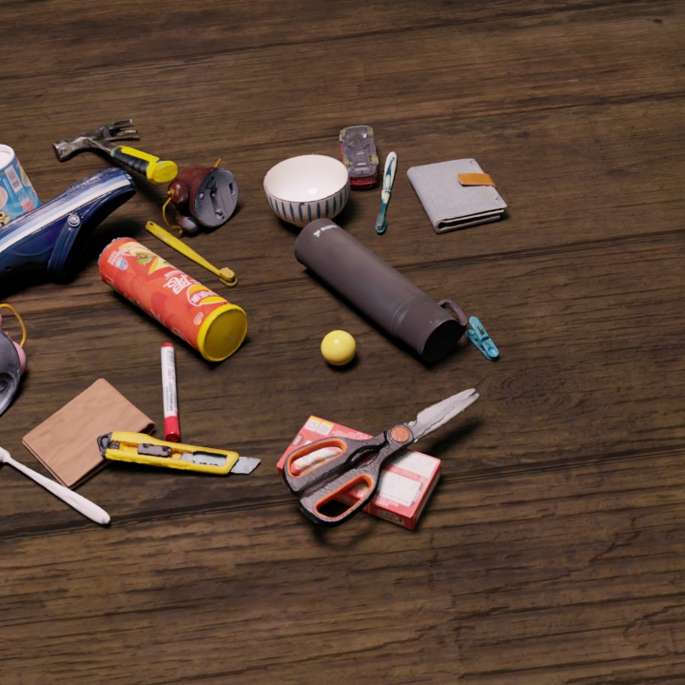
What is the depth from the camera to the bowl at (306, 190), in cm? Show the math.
Edges: (263, 187), (350, 187)
Physical size across the line of sight ≈ 11.9 cm
Size in the image = 350 − 263 = 87 px
Focal length ≈ 870 px
Distance = focal length × physical size / size in the image = 870 × 11.9 / 87 = 119.0 cm
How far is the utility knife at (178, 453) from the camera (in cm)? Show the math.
Edges: (96, 442), (257, 465)
Physical size across the line of sight ≈ 17.0 cm
Size in the image = √((257 − 96)² + (465 − 442)²) = 163 px
Distance = focal length × physical size / size in the image = 870 × 17.0 / 163 = 90.7 cm
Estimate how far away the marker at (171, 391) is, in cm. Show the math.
Edges: (167, 342), (172, 441)
Physical size across the line of sight ≈ 11.3 cm
Size in the image = √((172 − 167)² + (441 − 342)²) = 99 px
Distance = focal length × physical size / size in the image = 870 × 11.3 / 99 = 99.3 cm
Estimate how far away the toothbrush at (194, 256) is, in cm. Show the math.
Edges: (147, 222), (237, 283)
Physical size across the line of sight ≈ 14.5 cm
Size in the image = √((237 − 147)² + (283 − 222)²) = 109 px
Distance = focal length × physical size / size in the image = 870 × 14.5 / 109 = 115.7 cm
